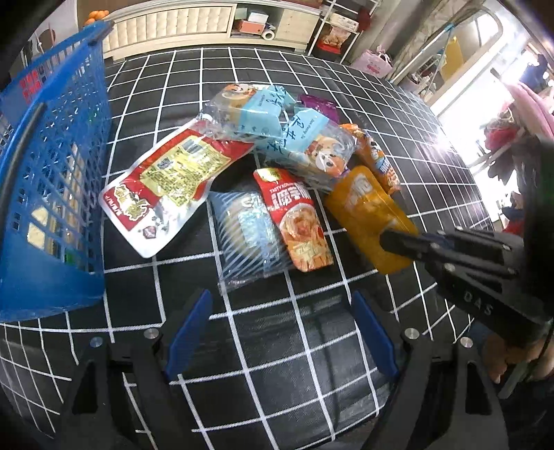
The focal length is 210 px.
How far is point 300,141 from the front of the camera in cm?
17.9

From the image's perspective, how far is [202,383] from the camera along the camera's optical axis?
0.121 meters

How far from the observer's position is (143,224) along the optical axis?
14.1 cm

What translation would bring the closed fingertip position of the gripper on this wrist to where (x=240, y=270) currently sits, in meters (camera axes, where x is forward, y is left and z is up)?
(0.013, 0.027, 0.008)

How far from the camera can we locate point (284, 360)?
14.3cm

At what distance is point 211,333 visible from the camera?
0.137 metres

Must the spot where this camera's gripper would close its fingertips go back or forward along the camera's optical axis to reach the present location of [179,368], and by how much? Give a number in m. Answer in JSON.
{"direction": "back", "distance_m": 0.068}

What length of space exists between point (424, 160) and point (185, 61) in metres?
0.446

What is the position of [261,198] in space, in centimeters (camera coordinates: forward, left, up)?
(16.0, 1.4, 2.5)

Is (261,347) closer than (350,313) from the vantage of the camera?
Yes

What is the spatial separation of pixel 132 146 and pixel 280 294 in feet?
0.675

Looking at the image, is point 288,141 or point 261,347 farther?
point 288,141

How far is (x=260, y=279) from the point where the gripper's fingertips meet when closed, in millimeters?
34

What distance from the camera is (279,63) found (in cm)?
29.0

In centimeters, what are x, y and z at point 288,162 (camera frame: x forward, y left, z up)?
(18.0, -0.8, 6.1)

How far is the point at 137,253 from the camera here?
14.1cm

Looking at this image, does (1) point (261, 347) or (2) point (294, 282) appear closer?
(1) point (261, 347)

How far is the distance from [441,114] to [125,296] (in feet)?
7.007

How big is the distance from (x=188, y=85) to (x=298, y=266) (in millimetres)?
271

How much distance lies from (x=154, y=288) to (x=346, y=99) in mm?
369

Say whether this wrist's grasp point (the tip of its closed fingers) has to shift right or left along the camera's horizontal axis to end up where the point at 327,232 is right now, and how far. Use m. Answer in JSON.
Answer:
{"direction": "right", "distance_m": 0.044}

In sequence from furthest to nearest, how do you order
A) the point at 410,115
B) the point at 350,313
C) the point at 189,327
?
the point at 410,115
the point at 350,313
the point at 189,327

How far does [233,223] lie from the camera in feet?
0.497

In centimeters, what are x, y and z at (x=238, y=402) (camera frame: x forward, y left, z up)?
(12.1, 3.2, -13.0)

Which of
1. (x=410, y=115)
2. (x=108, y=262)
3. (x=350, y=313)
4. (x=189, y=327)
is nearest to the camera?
(x=189, y=327)

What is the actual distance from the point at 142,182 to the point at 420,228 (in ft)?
1.035

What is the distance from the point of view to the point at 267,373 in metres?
0.136
